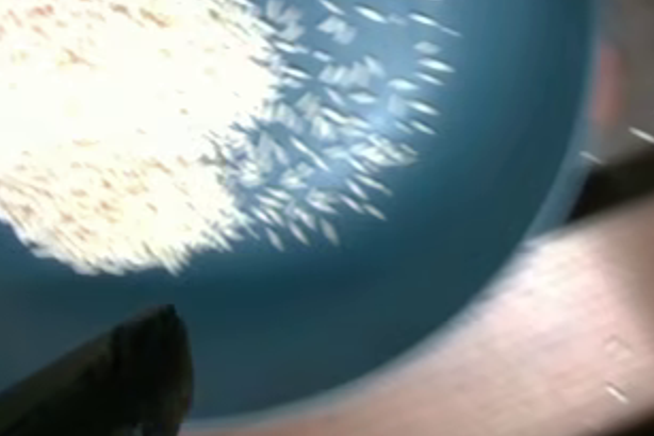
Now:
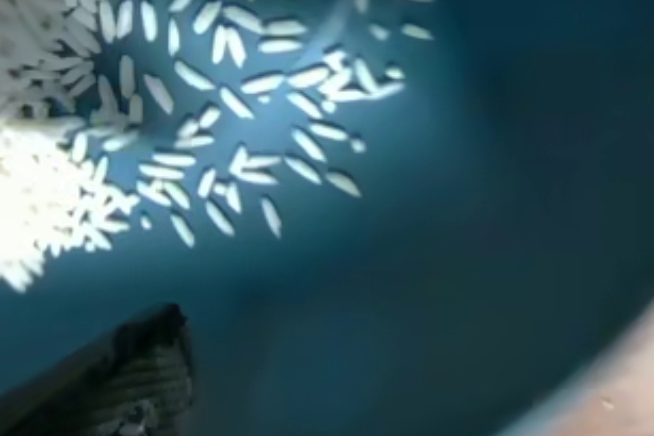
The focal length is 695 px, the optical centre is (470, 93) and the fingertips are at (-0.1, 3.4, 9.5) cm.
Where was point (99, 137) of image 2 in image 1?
[237, 175]
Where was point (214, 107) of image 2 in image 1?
[304, 161]
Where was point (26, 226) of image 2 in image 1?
[188, 231]
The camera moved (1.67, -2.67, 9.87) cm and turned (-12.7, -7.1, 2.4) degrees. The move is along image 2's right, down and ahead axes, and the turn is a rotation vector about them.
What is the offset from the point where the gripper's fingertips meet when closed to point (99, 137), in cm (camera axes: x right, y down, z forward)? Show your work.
In image 1: (237, 175)
Lens distortion: small
Without the rotation = (237, 175) rotated by (12.7, 7.1, -2.4) degrees = (331, 28)
Disparity in x = 331 - 99 = 232 px
Pixels from centre = 331 - 470 = -139 px
Depth = (focal length * move right - pixels from centre * move ahead) / disparity = (695 * 1.67 - (-139) * 9.87) / 232 = (1160.65 - (-1371.93)) / 232 = 2532.58 / 232 = 10.9 cm
Right of the camera = (x - centre x) * depth / focal length = (99 - 470) * 10.9 / 695 = -5.8 cm
Down from the camera = (y - centre y) * depth / focal length = (137 - 93) * 10.9 / 695 = 0.7 cm
Offset = (right, down, depth) - fingertips = (-5.8, 0.7, 10.9) - (-0.1, 3.4, 9.5) = (-5.7, -2.7, 1.4) cm
Between the fingers? no
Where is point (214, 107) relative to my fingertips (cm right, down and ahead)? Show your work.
In image 1: (304, 161)
Lens distortion: small
Without the rotation = (304, 161) rotated by (12.7, 7.1, -2.4) degrees = (393, 11)
Disparity in x = 393 - 214 = 179 px
Pixels from centre = 393 - 470 = -77 px
Depth = (focal length * move right - pixels from centre * move ahead) / disparity = (695 * 1.67 - (-77) * 9.87) / 179 = (1160.65 - (-759.99)) / 179 = 1920.64 / 179 = 10.7 cm
Right of the camera = (x - centre x) * depth / focal length = (214 - 470) * 10.7 / 695 = -3.9 cm
Down from the camera = (y - centre y) * depth / focal length = (107 - 93) * 10.7 / 695 = 0.2 cm
Offset = (right, down, depth) - fingertips = (-3.9, 0.2, 10.7) - (-0.1, 3.4, 9.5) = (-3.8, -3.2, 1.2) cm
Between the fingers? no
